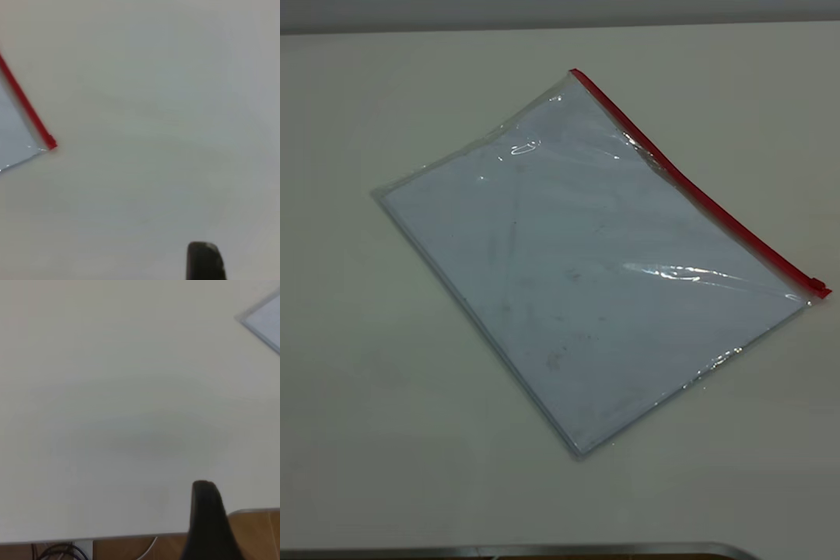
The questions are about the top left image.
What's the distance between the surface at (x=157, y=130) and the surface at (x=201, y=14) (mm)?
219
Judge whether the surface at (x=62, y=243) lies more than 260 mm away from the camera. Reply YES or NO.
YES
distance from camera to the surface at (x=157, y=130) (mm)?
565
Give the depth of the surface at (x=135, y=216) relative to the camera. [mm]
501
